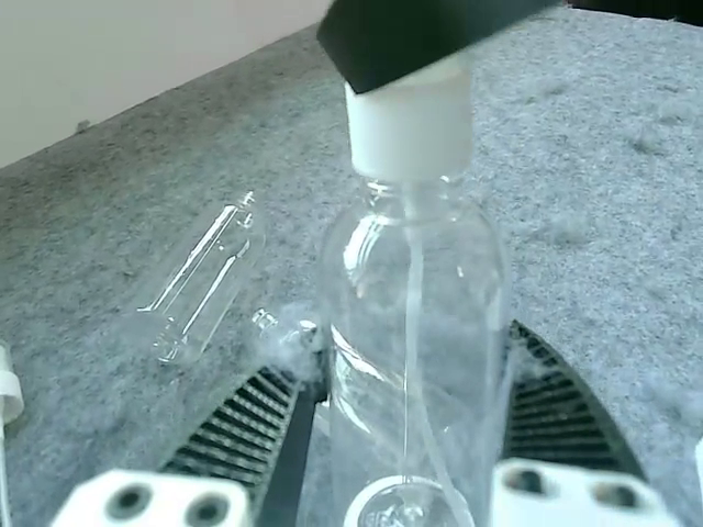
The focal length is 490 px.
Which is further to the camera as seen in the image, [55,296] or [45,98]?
[45,98]

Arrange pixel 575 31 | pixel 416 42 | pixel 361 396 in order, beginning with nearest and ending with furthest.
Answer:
1. pixel 416 42
2. pixel 361 396
3. pixel 575 31

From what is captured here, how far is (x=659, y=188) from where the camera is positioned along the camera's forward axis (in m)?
0.311

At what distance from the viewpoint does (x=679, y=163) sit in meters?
0.328

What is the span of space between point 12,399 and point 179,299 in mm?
89

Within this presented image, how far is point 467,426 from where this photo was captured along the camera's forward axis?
0.113 metres

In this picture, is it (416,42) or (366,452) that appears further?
(366,452)

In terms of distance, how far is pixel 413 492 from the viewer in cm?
12.2

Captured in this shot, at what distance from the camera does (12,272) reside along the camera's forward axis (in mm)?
311

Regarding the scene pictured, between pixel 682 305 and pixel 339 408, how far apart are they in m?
0.206

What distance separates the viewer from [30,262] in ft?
1.039

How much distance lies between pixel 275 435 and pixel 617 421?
0.547 ft

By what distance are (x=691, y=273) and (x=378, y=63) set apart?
25.4 centimetres

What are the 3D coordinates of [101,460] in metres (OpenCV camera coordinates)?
(-0.107, 0.085, 0.214)

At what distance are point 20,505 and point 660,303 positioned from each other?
303 millimetres

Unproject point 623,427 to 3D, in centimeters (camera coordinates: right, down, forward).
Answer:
(11.0, 6.7, 20.2)

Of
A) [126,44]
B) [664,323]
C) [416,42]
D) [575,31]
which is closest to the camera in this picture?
[416,42]

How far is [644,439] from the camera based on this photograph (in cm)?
19.7

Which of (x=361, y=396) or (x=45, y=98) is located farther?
(x=45, y=98)

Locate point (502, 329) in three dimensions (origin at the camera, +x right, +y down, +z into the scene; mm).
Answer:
(34, 15, 112)

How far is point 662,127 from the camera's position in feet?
1.181

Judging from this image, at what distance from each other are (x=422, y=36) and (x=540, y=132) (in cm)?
33.9

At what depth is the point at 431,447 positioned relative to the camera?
117 millimetres
